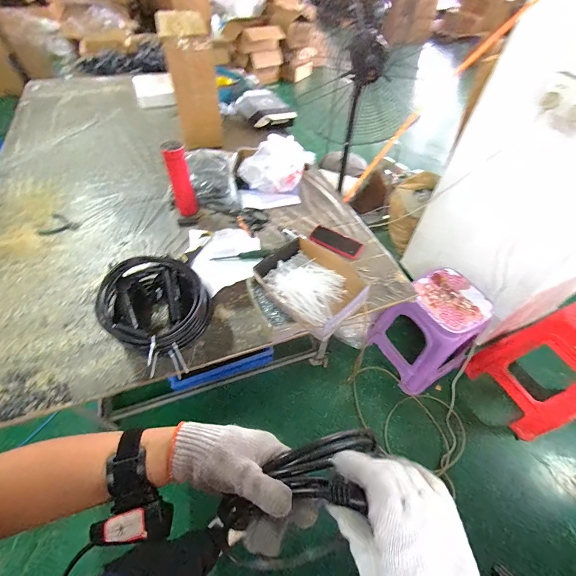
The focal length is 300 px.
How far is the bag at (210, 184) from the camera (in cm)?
110.7
